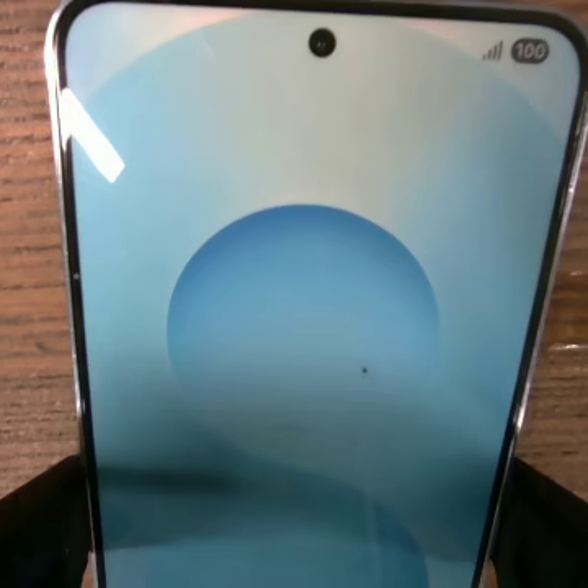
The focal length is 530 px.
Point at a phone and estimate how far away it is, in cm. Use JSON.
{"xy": [317, 149], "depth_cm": 7.2}
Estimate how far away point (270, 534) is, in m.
0.09
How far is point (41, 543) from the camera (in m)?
0.07
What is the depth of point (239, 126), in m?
0.07
